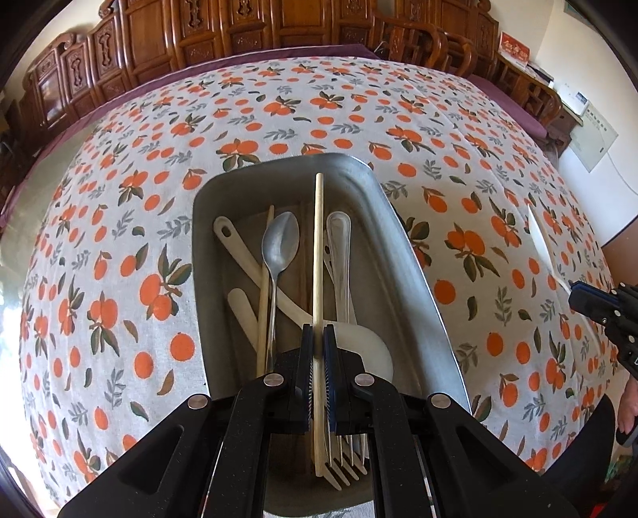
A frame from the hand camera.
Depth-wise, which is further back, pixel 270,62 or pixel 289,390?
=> Pixel 270,62
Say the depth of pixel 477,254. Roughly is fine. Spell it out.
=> Twenty centimetres
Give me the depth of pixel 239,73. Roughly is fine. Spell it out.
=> Thirty-five centimetres
